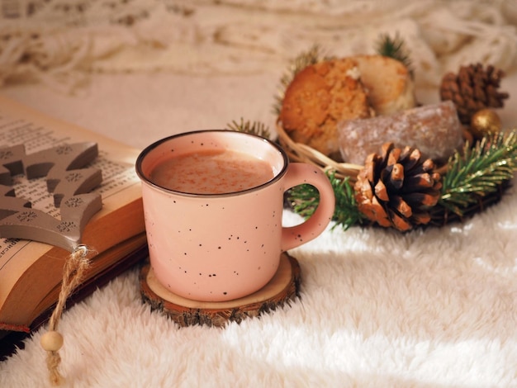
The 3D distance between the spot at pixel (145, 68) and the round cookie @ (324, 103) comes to 11.2 inches.
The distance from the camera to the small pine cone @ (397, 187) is 23.4 inches.
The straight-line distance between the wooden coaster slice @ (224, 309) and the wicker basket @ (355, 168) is 5.7 inches.
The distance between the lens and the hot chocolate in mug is 20.5 inches.
